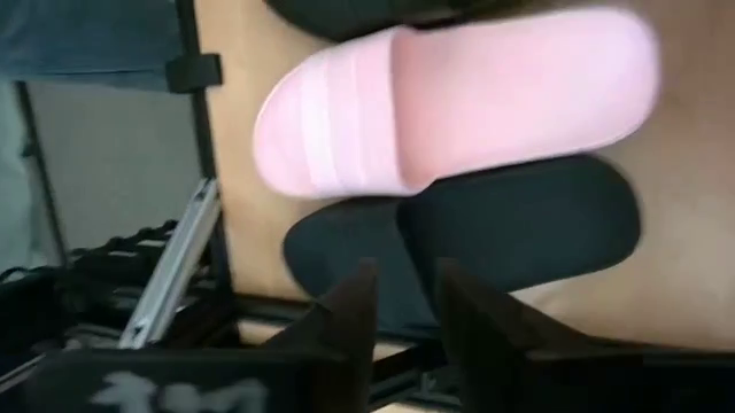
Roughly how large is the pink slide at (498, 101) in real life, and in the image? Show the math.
Actual size ≈ 24.6 cm
Edge pixels: (255, 126), (657, 85)
Size in the image = sqrt((657 - 255)^2 + (126 - 85)^2) = 404 px
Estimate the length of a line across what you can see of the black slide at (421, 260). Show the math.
Actual size ≈ 22.9 cm
Edge pixels: (303, 286), (637, 213)
Size in the image = sqrt((637 - 303)^2 + (286 - 213)^2) = 342 px
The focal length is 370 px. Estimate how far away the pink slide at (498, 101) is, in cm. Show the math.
Depth = focal length * actual size / size in the image = 370 * 24.6 / 404 = 22.5 cm
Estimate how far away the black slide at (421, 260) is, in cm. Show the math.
Depth = focal length * actual size / size in the image = 370 * 22.9 / 342 = 24.8 cm
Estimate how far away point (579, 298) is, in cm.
25.4
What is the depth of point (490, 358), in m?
0.069
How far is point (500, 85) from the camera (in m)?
0.214
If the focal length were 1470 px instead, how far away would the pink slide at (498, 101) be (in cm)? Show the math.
Depth = focal length * actual size / size in the image = 1470 * 24.6 / 404 = 89.5 cm
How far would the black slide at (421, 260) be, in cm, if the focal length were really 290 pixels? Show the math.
Depth = focal length * actual size / size in the image = 290 * 22.9 / 342 = 19.4 cm
